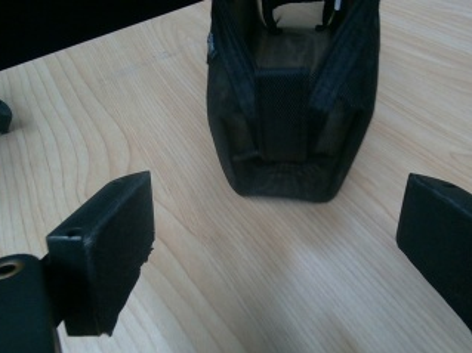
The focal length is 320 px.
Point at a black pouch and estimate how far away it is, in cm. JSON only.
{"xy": [293, 76], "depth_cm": 10.5}
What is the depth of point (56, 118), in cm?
23.8
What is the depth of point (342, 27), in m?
0.14
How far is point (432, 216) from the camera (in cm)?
8.3
